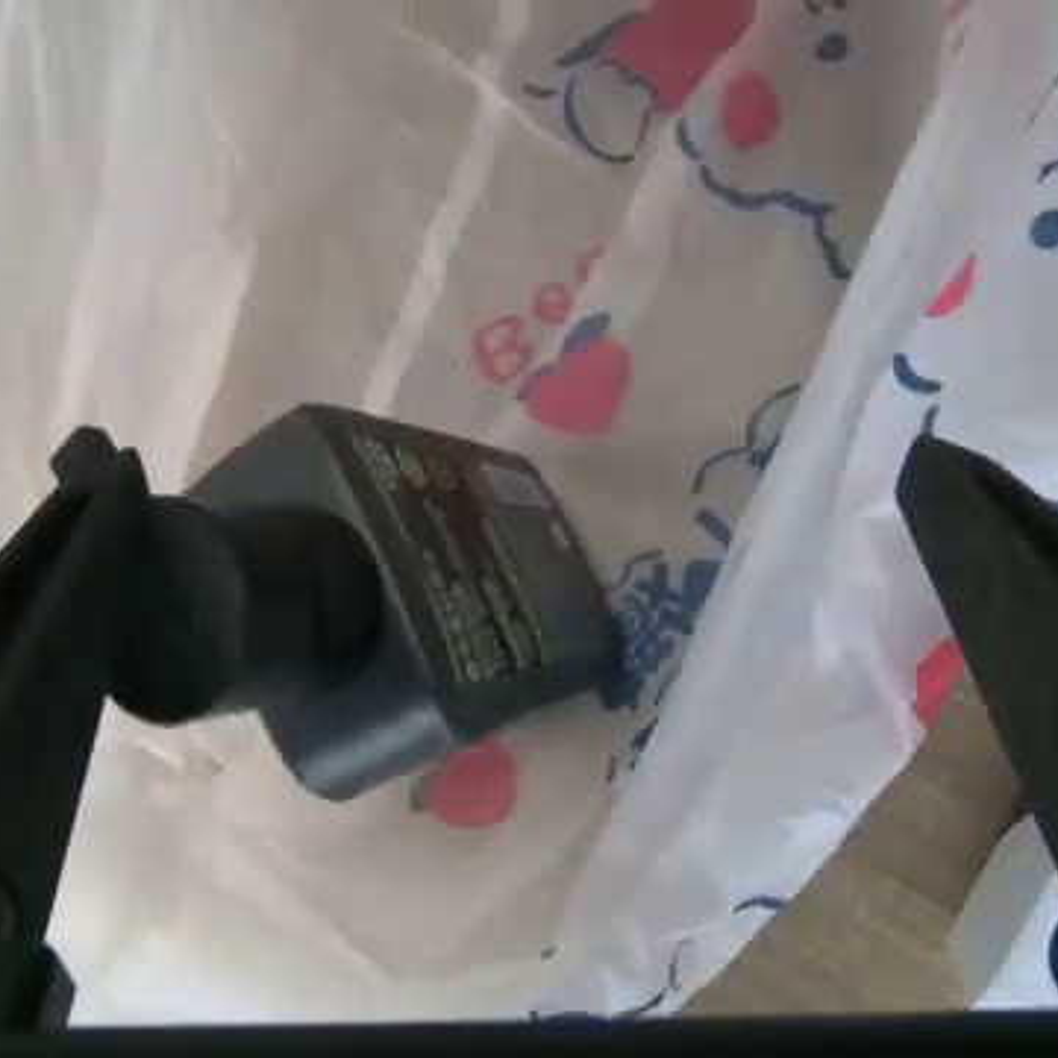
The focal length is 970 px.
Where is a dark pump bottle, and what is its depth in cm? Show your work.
Location: (383, 592)
Opposite edges: (262, 431), (417, 764)
Apparent size = sqrt((417 - 262)^2 + (764 - 431)^2) = 367 px
Real size ≈ 6.0 cm
Distance from the camera = focal length * real size / apparent size = 970 * 6.0 / 367 = 15.9 cm
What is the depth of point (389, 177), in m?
0.263
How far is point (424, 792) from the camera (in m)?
0.241
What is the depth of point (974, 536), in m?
0.105
